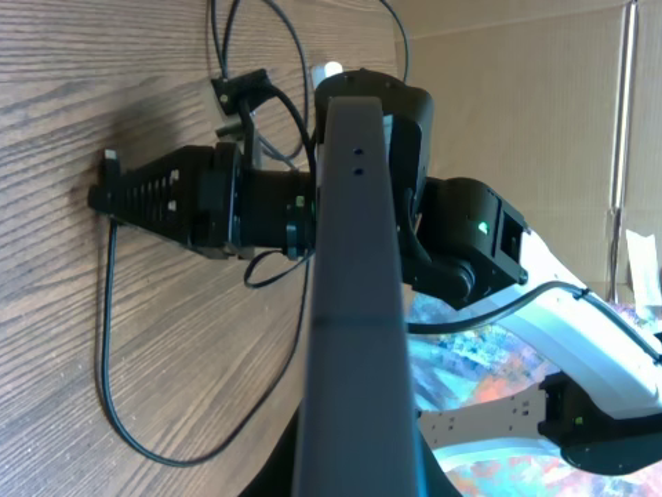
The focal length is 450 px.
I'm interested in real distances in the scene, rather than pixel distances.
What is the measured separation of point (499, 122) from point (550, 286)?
0.705 meters

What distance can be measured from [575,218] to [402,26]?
554mm

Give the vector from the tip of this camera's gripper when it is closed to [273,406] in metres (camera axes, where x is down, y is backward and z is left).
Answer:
(0.158, -0.454, 0.074)

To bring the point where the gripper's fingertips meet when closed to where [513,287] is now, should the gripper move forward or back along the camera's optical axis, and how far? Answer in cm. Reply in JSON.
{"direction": "forward", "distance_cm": 20.0}

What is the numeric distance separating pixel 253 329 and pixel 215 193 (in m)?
0.253

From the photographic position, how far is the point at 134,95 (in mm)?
366

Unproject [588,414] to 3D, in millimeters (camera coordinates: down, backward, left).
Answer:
(148, -381, -229)

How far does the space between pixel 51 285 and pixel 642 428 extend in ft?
1.482

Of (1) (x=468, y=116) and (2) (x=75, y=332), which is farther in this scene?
(1) (x=468, y=116)

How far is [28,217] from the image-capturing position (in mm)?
296

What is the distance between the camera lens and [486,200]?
12.04 inches

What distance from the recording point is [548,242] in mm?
961

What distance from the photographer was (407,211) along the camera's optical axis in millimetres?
278

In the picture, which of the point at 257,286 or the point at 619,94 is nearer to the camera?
the point at 257,286

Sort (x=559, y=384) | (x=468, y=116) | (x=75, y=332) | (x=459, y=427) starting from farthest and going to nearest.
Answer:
(x=468, y=116), (x=459, y=427), (x=559, y=384), (x=75, y=332)

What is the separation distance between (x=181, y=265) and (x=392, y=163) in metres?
0.234

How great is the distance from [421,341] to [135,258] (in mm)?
963

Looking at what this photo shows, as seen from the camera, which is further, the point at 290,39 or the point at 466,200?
the point at 290,39

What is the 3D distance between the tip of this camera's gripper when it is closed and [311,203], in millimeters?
220

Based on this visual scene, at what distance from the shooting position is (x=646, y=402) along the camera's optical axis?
0.333 meters

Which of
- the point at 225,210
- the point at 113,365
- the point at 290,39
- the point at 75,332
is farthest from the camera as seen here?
the point at 290,39

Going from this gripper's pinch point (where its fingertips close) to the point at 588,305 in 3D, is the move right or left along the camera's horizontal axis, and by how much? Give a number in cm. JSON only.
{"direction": "right", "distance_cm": 18.7}

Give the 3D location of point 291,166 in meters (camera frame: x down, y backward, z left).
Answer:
(-0.103, -0.571, 0.048)

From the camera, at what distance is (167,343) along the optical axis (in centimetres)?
39.9

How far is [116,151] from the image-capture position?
0.351m

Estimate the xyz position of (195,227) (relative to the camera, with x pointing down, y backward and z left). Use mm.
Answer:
(-14, -297, 87)

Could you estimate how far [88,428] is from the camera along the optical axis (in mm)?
335
